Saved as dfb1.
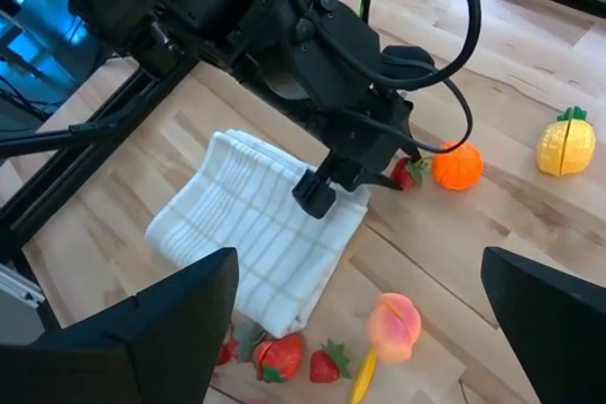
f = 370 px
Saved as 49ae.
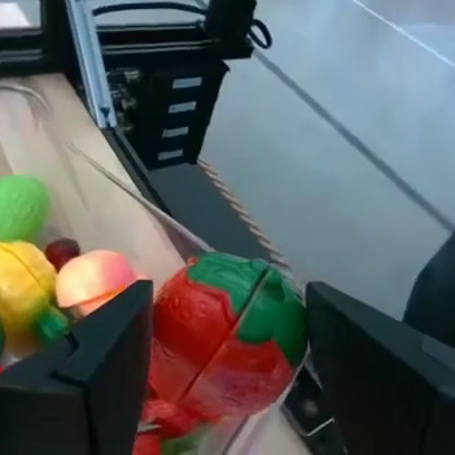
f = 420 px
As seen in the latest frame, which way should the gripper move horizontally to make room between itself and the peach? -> right
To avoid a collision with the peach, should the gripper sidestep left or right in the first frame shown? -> left
